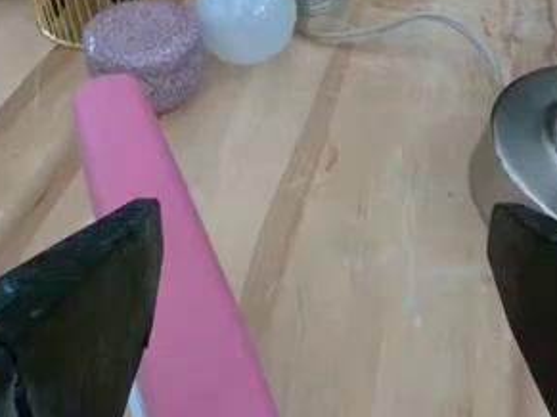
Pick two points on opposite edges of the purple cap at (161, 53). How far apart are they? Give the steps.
Actual span ~ 6.6 cm
Edges: (93, 17), (201, 75)
Span in the image = sqrt((201 - 93)**2 + (75 - 17)**2) = 123 px
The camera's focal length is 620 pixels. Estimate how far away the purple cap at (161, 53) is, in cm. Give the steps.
Distance = focal length * actual span / span in the image = 620 * 6.6 / 123 = 33.3 cm
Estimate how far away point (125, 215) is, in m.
0.10
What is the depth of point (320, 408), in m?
0.23
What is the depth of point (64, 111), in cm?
34.3
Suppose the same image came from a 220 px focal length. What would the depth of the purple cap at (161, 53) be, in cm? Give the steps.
Distance = focal length * actual span / span in the image = 220 * 6.6 / 123 = 11.8 cm
